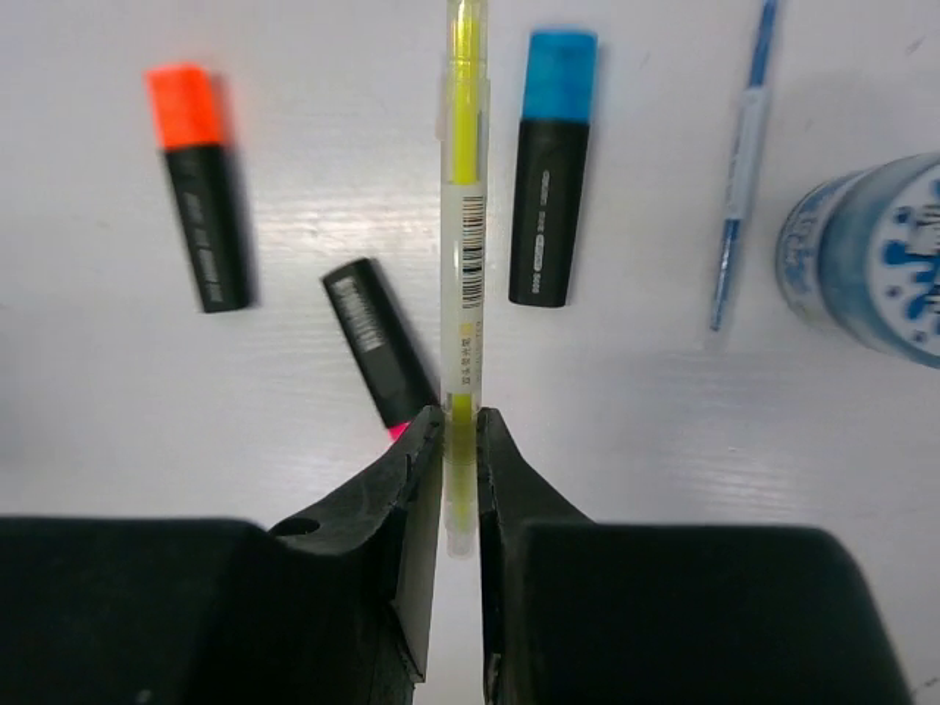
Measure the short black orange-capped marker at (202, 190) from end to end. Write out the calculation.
Physical span ≈ 10.5 cm
Endpoints: (177, 64), (226, 311)
Span in pixels = √((226 - 177)² + (311 - 64)²) = 252 px
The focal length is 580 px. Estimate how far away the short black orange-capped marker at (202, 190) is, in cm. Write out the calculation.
Depth = focal length · physical span / span in pixels = 580 · 10.5 / 252 = 24.2 cm
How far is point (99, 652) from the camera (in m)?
0.030
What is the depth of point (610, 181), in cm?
23.4
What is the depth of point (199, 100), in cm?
24.3
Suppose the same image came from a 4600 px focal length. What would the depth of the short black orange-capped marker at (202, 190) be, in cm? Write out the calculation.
Depth = focal length · physical span / span in pixels = 4600 · 10.5 / 252 = 191.7 cm
